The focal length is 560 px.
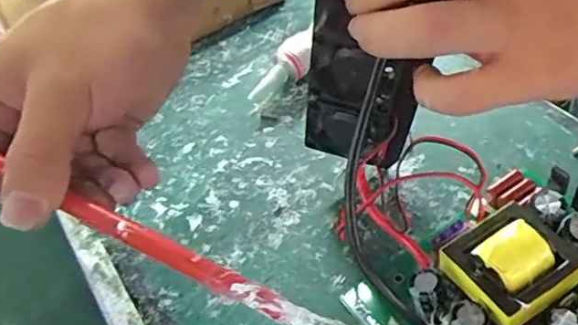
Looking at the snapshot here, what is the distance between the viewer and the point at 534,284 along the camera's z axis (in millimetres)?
229

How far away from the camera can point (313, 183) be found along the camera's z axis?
340 mm

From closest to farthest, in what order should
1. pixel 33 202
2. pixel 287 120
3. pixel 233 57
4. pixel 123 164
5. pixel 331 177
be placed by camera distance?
pixel 33 202
pixel 123 164
pixel 331 177
pixel 287 120
pixel 233 57

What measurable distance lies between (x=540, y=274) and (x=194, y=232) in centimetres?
19.6

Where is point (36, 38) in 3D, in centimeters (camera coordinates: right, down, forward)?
(-10.7, -5.2, 25.3)

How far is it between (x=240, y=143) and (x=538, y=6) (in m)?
0.230

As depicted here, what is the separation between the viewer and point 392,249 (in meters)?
0.290

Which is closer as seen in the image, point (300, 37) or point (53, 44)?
point (53, 44)

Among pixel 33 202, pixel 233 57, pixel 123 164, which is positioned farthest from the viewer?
pixel 233 57

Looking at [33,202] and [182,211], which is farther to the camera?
[182,211]

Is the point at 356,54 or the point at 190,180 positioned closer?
the point at 356,54

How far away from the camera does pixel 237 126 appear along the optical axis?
1.304ft

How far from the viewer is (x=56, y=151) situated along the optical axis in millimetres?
244

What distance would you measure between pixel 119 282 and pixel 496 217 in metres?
0.210

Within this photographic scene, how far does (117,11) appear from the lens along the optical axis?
26.0 centimetres

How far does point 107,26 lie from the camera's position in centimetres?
25.6

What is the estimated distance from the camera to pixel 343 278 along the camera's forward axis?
0.285m

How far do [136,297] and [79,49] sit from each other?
0.451ft

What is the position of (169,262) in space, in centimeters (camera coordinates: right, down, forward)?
(-5.1, 4.4, 24.4)

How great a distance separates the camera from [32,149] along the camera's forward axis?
23.9cm

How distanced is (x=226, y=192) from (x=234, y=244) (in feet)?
0.144

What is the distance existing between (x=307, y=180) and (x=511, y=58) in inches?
6.72

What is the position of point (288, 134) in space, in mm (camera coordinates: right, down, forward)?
(0, -18, 378)
